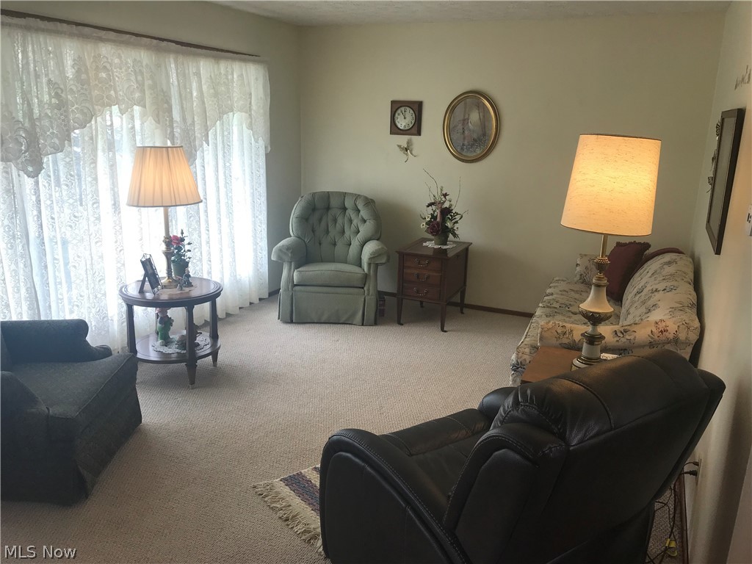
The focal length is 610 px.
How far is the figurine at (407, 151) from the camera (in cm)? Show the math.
Edges: (397, 143), (407, 162)
True size ~ 18.5 cm
Size in the image = sqrt((407 - 397)**2 + (162 - 143)**2) = 21 px
Depth = focal length * true size / size in the image = 610 * 18.5 / 21 = 537.4 cm
